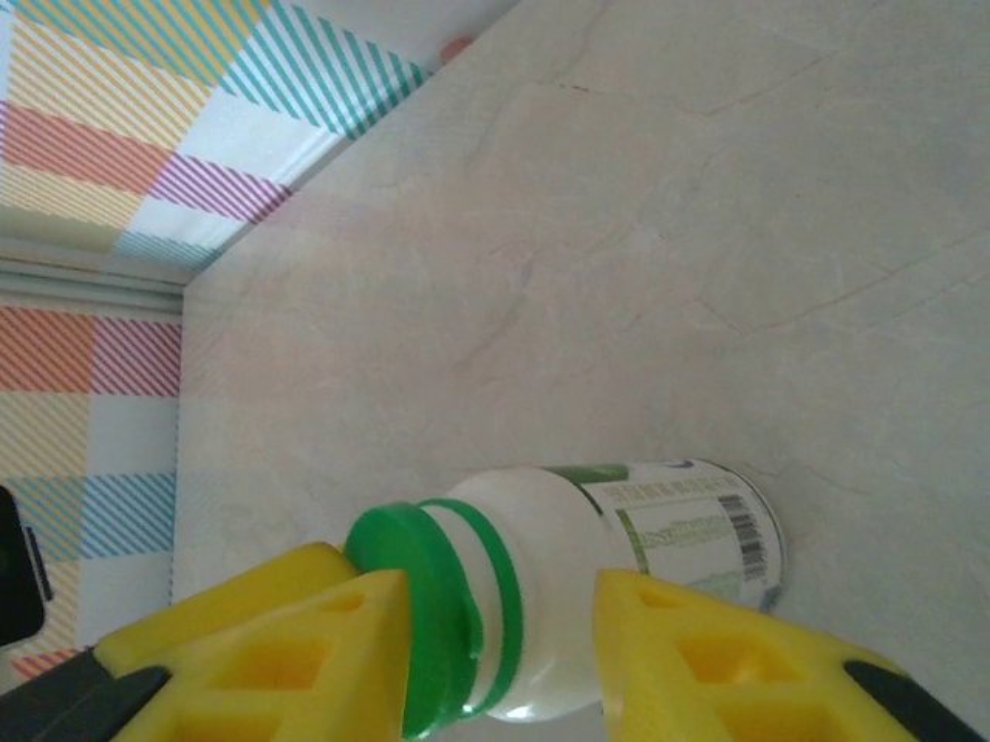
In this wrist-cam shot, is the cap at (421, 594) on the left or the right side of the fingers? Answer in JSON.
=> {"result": "left"}
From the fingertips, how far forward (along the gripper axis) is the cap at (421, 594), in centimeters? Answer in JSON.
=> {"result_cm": 0.5}
